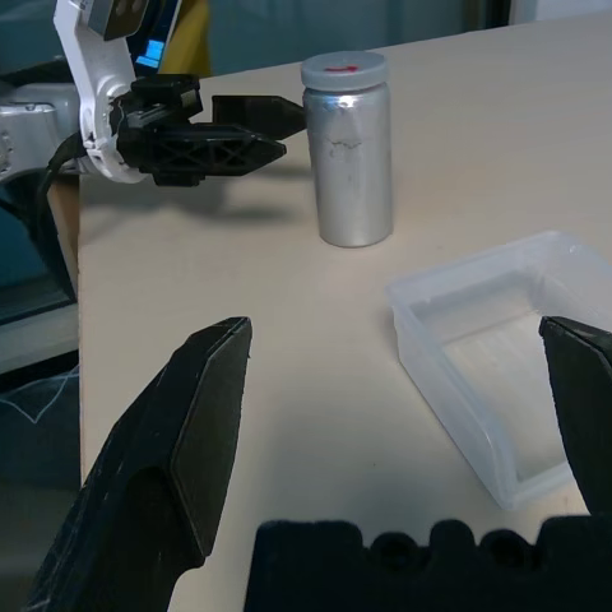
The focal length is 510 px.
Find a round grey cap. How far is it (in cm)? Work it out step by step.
Pixel: (342, 70)
Endpoints: (301, 71), (386, 71)
Apparent size = 386 - 301 = 85 px
True size ≈ 5.0 cm
Distance = focal length · true size / apparent size = 510 · 5.0 / 85 = 30.0 cm
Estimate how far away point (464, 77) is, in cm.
65.0
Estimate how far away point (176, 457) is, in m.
0.078
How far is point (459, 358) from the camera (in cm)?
25.8
